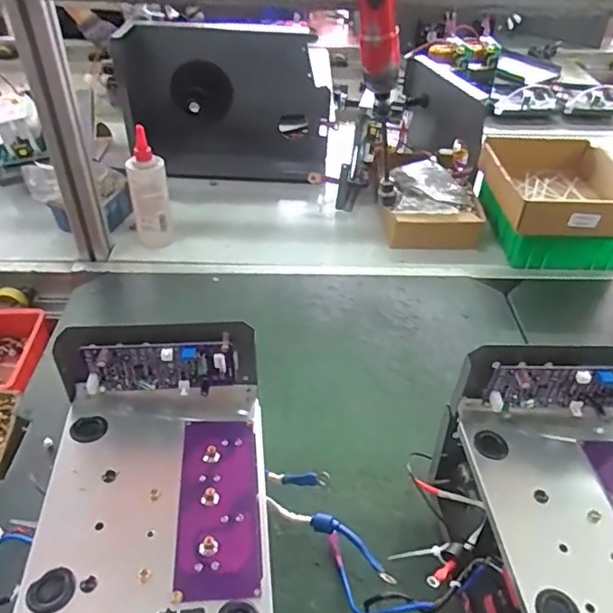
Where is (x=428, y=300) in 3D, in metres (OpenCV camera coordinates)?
(0.166, -0.008, 0.748)

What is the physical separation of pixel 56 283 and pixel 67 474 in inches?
19.15

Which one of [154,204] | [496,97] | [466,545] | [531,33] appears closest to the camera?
[466,545]

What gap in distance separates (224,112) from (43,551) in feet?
2.653

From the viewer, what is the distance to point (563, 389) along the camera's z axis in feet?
1.364

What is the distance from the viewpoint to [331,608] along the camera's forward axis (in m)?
0.448

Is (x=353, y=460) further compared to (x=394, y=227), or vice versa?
(x=394, y=227)

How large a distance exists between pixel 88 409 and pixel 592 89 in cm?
133.0

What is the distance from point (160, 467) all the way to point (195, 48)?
2.484 ft

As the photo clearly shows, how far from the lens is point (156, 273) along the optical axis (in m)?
0.794

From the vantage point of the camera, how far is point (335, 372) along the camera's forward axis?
64.5cm

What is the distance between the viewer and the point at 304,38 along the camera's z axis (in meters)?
0.937

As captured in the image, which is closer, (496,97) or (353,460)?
(353,460)

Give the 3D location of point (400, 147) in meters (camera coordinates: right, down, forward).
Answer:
(0.169, -0.286, 0.990)

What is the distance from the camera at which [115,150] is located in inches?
43.41

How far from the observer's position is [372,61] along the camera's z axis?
1.930ft

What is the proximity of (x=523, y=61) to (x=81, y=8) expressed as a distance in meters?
1.279

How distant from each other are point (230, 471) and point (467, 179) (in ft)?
2.312

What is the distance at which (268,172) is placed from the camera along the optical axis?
1049 mm

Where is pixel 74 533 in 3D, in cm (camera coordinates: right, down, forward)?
(-15.1, 14.8, 35.8)

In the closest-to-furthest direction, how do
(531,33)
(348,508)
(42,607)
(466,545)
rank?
(42,607), (466,545), (348,508), (531,33)

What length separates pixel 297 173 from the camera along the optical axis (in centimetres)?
105.8

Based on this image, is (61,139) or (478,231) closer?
(61,139)
